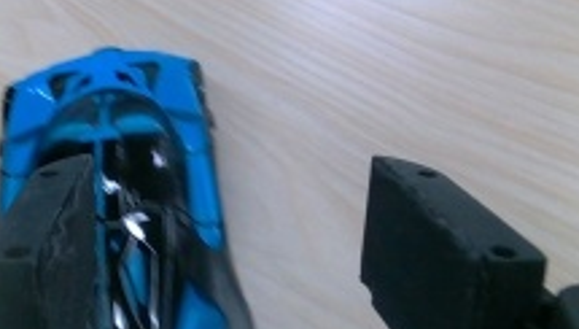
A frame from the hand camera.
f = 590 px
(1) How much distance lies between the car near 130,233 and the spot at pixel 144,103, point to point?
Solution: roughly 55 mm
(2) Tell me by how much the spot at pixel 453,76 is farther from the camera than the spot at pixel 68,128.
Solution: roughly 57 mm
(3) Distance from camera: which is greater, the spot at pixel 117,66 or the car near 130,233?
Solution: the spot at pixel 117,66
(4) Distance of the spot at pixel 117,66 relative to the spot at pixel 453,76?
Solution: roughly 122 mm
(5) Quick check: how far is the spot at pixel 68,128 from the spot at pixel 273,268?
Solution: roughly 74 mm
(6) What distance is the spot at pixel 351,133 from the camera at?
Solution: roughly 207 mm
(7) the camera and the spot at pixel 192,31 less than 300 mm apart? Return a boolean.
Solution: true
